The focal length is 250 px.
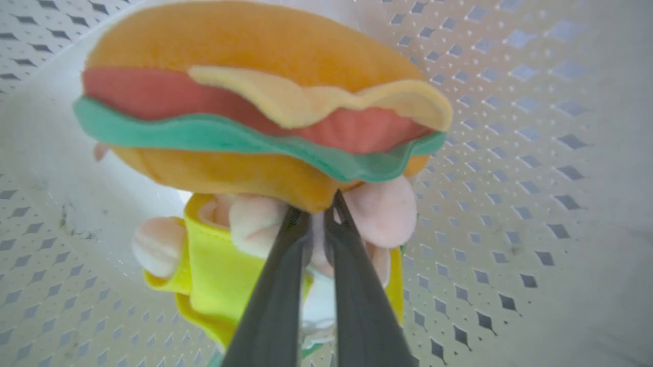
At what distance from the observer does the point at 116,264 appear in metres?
0.180

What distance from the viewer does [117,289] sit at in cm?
17.7

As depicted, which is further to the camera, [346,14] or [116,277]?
[116,277]

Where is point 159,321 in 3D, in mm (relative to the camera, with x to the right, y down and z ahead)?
(-118, 104, 175)

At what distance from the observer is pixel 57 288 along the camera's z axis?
151 millimetres

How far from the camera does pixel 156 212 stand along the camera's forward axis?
0.177m

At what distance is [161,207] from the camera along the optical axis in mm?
176

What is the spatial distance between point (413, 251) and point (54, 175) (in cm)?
23.4

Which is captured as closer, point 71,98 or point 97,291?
point 71,98

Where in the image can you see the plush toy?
[245,51]

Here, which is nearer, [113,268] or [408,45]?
[408,45]

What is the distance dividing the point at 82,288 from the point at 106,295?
0.052 ft

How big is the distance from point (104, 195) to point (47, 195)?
0.111ft

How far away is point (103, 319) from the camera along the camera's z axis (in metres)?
0.162

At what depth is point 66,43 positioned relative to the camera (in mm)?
125

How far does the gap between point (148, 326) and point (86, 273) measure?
0.057 meters

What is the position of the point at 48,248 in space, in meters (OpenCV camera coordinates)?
(-0.181, 0.046, 0.155)

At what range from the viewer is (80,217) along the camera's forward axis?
16.7cm
